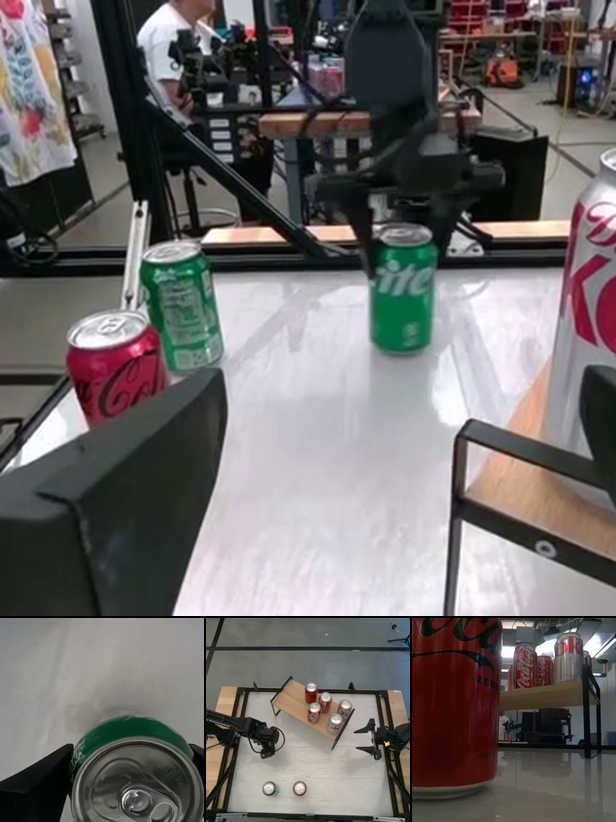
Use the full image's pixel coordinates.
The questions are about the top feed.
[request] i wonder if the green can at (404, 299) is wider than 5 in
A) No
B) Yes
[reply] A) No
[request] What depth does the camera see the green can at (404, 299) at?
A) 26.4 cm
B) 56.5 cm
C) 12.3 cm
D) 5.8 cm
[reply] B) 56.5 cm
